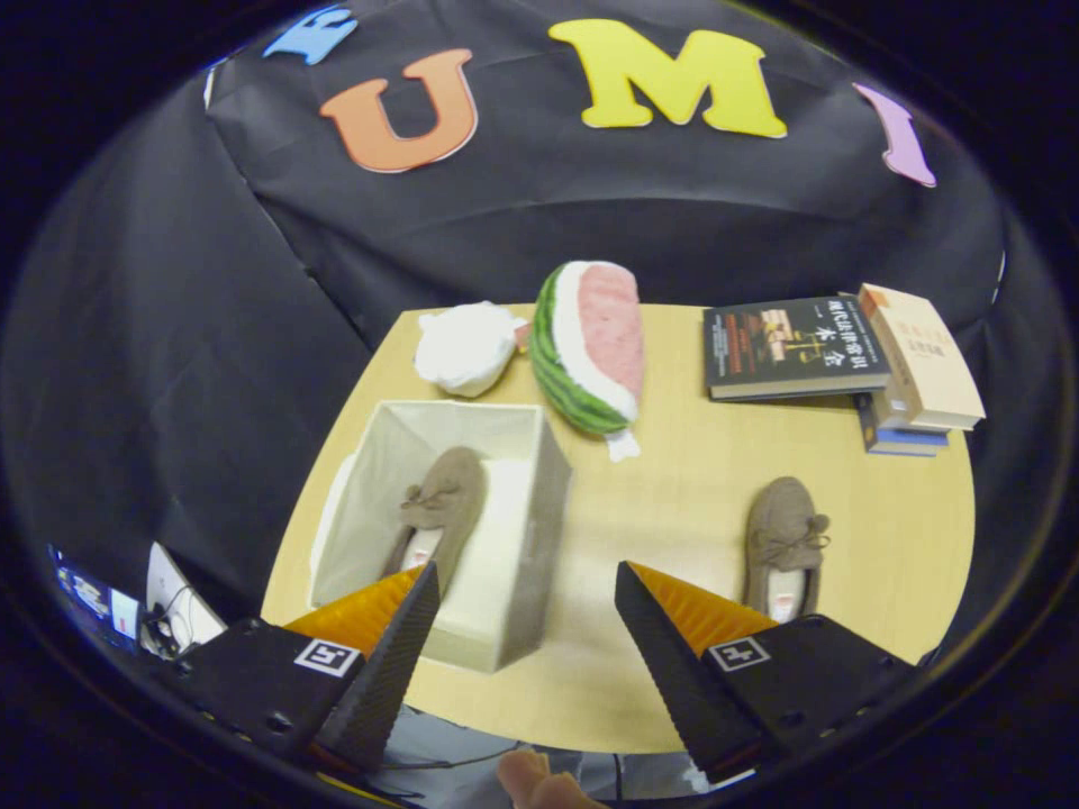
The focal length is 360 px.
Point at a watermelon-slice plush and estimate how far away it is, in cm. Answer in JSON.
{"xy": [585, 341], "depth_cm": 41.0}
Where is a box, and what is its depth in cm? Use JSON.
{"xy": [489, 621], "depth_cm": 34.2}
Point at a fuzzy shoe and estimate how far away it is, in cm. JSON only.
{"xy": [783, 520], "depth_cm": 28.3}
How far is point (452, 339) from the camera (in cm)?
50.5
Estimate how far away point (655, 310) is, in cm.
60.5
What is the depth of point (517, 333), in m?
0.536
